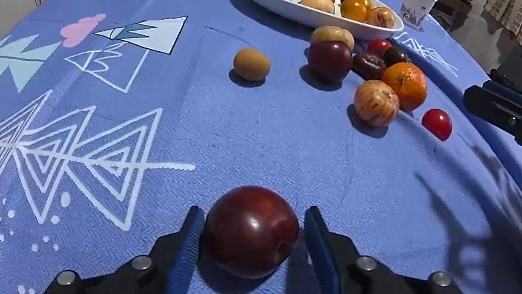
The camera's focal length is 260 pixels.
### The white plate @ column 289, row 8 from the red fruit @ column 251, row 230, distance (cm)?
About 25.2 centimetres

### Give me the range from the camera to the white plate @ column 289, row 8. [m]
About 0.259 metres

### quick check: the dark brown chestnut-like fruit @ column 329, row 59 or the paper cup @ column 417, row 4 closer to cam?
The dark brown chestnut-like fruit

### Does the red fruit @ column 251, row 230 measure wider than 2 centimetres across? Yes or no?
Yes

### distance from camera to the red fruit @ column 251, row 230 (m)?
About 0.094 metres

